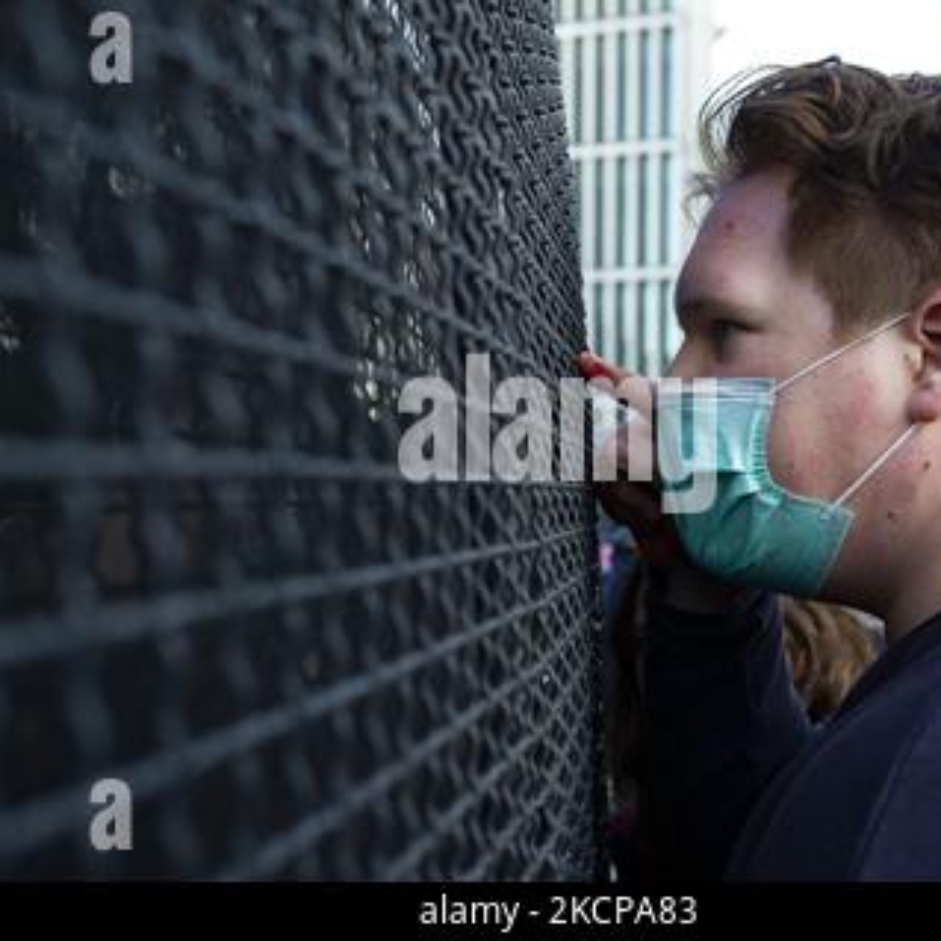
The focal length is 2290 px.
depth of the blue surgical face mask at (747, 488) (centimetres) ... 108.7
